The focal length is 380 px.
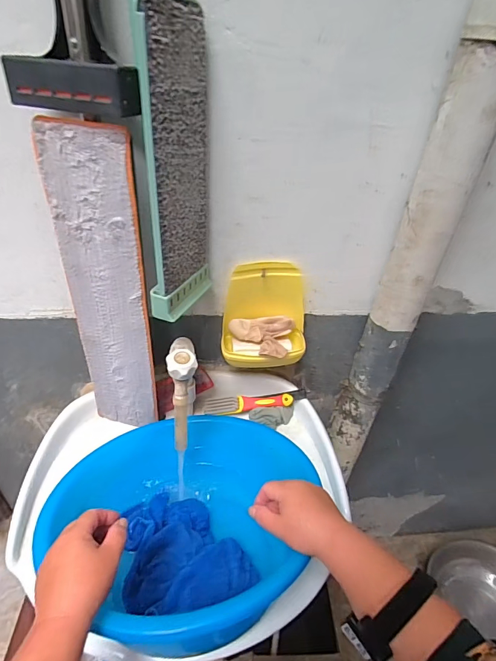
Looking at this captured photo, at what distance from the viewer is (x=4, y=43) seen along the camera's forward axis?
0.411 metres

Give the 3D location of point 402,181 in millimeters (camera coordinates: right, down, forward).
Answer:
(226, -218, 553)

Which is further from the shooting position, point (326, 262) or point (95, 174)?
point (326, 262)

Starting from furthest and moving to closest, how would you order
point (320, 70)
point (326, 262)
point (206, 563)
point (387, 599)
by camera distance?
point (326, 262)
point (206, 563)
point (320, 70)
point (387, 599)

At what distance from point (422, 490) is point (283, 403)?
71.5 cm

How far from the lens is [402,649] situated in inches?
13.35

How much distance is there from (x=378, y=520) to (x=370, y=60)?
1.208m

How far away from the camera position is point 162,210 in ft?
1.451

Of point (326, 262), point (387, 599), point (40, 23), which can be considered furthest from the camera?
point (326, 262)

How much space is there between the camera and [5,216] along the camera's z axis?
1.723ft

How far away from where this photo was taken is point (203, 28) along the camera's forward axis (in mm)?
412

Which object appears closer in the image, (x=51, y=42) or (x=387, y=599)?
(x=387, y=599)

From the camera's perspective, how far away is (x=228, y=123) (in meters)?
0.491

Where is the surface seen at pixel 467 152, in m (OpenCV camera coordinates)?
(0.264, -0.214, 0.457)

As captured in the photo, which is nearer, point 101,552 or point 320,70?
point 101,552

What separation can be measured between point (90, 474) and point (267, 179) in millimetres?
517

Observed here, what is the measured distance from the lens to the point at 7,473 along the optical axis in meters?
0.854

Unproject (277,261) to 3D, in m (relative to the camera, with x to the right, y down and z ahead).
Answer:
(0.048, -0.113, 0.620)

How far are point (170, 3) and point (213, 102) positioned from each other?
0.414 ft

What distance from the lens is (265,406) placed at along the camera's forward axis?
0.706 meters

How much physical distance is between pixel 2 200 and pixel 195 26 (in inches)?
13.06

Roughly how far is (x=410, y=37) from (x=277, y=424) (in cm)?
59.4

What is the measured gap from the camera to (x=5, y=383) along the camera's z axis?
0.714 meters
